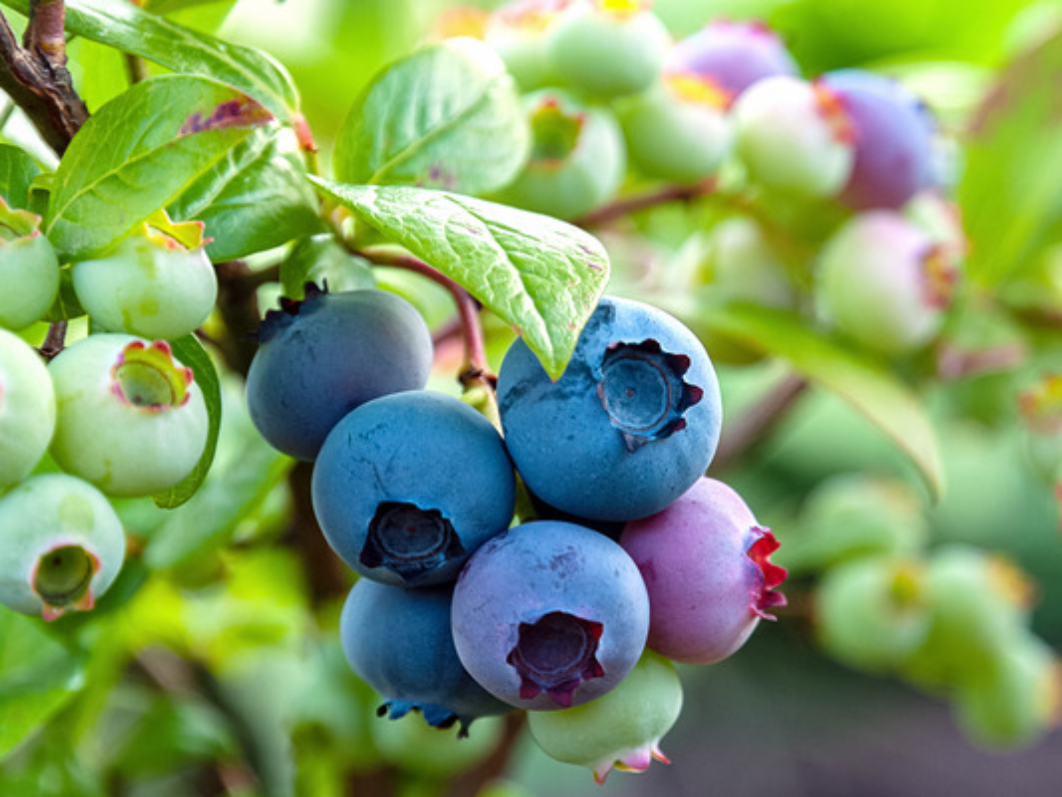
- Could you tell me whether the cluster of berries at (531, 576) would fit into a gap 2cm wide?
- No
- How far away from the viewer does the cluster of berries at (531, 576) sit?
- 13.1cm
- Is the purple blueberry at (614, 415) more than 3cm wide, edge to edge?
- No
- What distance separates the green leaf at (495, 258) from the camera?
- 13.2cm
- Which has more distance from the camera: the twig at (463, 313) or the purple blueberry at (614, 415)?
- The twig
